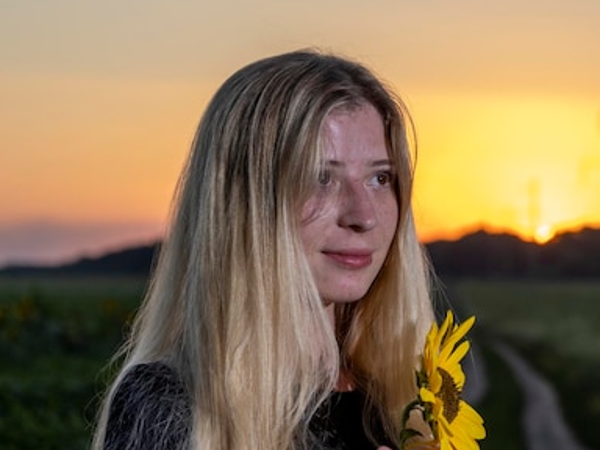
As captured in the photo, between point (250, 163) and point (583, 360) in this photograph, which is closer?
point (250, 163)

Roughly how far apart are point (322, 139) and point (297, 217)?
0.46 ft

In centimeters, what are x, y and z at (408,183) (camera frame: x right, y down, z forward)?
(19, -7, 264)

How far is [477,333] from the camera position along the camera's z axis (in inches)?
2217

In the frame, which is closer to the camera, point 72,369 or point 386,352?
point 386,352

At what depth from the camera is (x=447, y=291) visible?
3.57 metres

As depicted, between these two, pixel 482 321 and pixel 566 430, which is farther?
pixel 482 321

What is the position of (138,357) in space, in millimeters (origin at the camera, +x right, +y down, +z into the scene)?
(-264, 215, 2441)

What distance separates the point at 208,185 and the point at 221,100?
16 cm

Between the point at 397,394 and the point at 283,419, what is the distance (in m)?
0.36

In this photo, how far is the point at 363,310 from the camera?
2.81 meters

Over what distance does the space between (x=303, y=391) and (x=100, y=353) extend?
2003 cm

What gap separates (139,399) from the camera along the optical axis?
2.32m

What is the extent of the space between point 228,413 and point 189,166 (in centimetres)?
46

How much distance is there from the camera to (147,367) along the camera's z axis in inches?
94.1

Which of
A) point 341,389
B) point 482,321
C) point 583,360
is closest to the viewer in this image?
point 341,389

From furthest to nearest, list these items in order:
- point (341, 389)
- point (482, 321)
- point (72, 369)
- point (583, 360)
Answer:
point (482, 321), point (583, 360), point (72, 369), point (341, 389)

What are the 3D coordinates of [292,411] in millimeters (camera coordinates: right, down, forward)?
(-12, 308, 2458)

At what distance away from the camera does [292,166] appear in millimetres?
2417

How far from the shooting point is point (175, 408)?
2.32 metres

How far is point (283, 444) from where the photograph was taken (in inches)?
96.1

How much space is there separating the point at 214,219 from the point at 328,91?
11.6 inches

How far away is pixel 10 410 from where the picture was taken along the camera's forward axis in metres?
11.2
